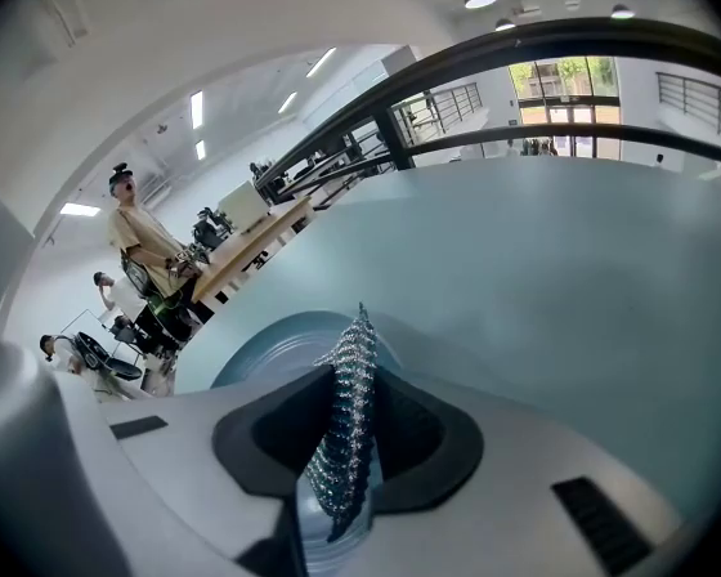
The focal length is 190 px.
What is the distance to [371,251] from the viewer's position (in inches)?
12.00

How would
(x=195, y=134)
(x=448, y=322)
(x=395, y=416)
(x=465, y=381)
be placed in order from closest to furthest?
(x=395, y=416) → (x=465, y=381) → (x=448, y=322) → (x=195, y=134)

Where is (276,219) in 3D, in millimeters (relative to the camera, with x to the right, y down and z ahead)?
(-455, -368, 953)

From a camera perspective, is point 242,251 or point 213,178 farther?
point 213,178

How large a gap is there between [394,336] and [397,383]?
0.349 ft

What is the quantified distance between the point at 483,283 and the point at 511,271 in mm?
33

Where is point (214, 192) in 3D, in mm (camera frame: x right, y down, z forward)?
(-3961, -2548, 4100)

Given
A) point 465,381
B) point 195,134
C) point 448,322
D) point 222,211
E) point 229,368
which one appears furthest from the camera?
point 195,134

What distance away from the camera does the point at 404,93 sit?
401 millimetres

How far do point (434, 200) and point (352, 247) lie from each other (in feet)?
0.579

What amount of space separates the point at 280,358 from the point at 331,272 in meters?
0.158

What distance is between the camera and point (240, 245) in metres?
0.984

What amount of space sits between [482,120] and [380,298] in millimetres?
5915

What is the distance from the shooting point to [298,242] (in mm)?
498

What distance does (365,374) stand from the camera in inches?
3.69

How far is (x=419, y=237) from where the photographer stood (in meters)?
0.273

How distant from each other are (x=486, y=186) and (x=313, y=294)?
35.1 centimetres

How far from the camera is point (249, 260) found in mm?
899

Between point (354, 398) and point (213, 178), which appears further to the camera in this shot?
point (213, 178)

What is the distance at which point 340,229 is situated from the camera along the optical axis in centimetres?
42.3

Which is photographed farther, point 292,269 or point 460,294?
point 292,269

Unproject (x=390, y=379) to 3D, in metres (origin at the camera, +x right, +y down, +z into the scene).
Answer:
(0.014, 0.041, 0.085)

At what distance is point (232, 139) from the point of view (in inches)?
149.17
